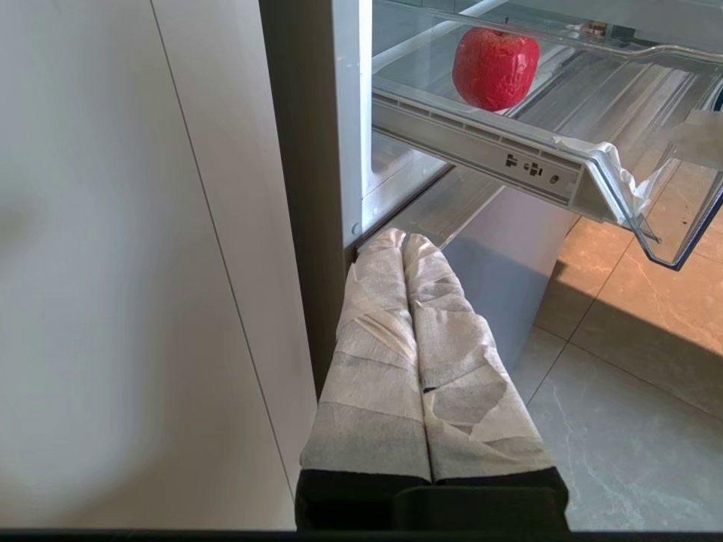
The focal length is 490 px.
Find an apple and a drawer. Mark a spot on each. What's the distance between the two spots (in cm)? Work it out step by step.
Apple: at (496, 67), depth: about 42.8 cm
Drawer: at (697, 135), depth: about 26.9 cm
Gap across the image: about 12.7 cm
Depth gap = 42.8 - 26.9 = 15.9 cm
Total distance = sqrt(gap across the image^2 + depth gap^2) = sqrt(12.7^2 + 15.9^2) = 20.3 cm
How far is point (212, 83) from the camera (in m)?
0.249
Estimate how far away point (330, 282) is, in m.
0.442
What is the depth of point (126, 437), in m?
0.322
